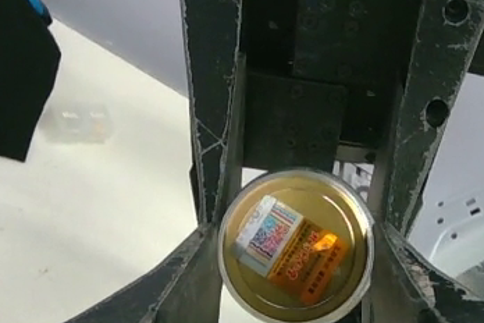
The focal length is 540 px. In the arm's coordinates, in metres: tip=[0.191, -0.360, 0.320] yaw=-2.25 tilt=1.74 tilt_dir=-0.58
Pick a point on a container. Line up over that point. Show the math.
Container: pixel (296, 254)
Spot straight below the gripper: (294, 231)
Gap right in the picture ≈ -0.002 m
Gap up in the picture ≈ -0.013 m
Picture right, in the arm's axes = (cos(yaw), sin(yaw)) = (cos(-2.25), sin(-2.25)) = (-0.628, -0.778)
Picture up, in the arm's axes = (-sin(yaw), cos(yaw)) = (0.778, -0.628)
Move = gap right · picture right + gap up · picture up = -0.002 · (-0.628, -0.778) + (-0.013) · (0.778, -0.628) = (-0.009, 0.010) m
Target = tip + move = (0.191, -0.360) + (-0.009, 0.010) = (0.182, -0.350) m
Length of the move = √((-0.009)² + 0.010²) = 0.013 m
Lined up to begin with (within 0.02 m)? 0.013 < 0.02, so yes
